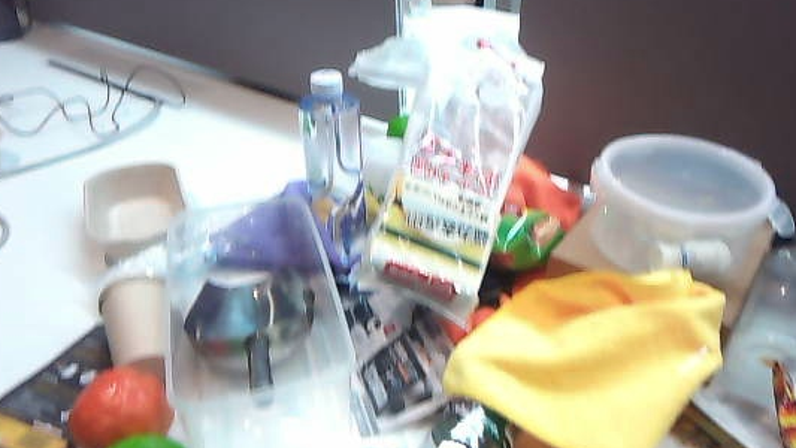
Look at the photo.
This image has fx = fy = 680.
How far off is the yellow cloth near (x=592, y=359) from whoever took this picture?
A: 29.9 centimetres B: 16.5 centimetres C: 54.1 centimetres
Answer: C
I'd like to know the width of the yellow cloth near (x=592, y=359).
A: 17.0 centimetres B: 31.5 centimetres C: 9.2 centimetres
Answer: A
